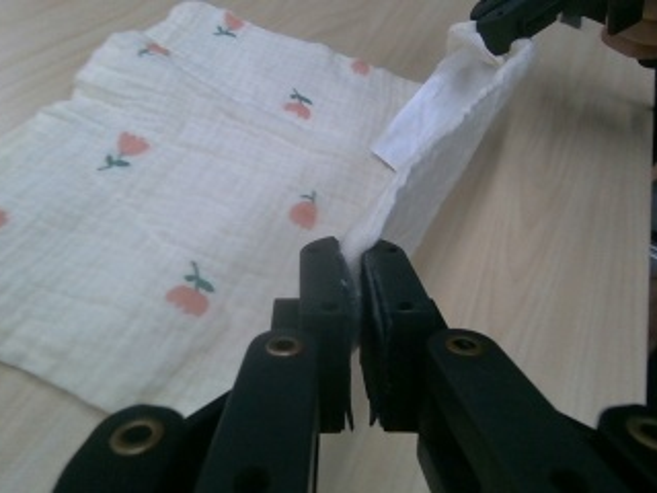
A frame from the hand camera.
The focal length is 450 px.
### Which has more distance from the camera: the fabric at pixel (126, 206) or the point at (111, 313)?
Seen from the camera, of the point at (111, 313) and the fabric at pixel (126, 206) the further one is the fabric at pixel (126, 206).

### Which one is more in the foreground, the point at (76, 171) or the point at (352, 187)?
Between the point at (76, 171) and the point at (352, 187), the one more in the foreground is the point at (76, 171).

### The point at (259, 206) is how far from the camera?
The distance from the camera to the point at (259, 206) is 22.3 cm.

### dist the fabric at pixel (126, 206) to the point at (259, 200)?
Measured point to point, the fabric at pixel (126, 206) and the point at (259, 200) are 6.4 cm apart.

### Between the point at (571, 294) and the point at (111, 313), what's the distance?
The vector from the point at (571, 294) to the point at (111, 313) has a length of 22.2 cm.

